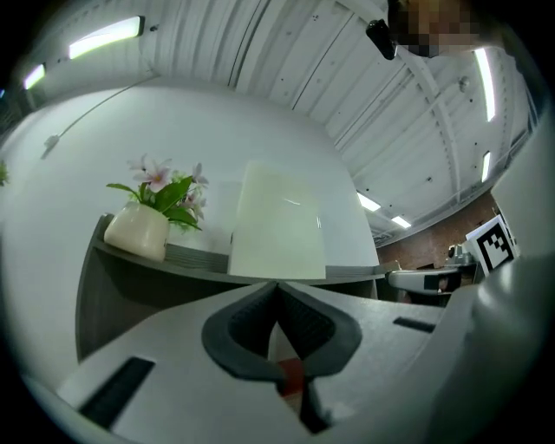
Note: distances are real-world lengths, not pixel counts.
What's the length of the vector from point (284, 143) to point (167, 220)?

My estimate is 74.2 cm.

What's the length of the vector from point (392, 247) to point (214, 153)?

My estimate is 622.7 cm.

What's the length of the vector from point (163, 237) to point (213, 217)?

My estimate is 17.7 cm.

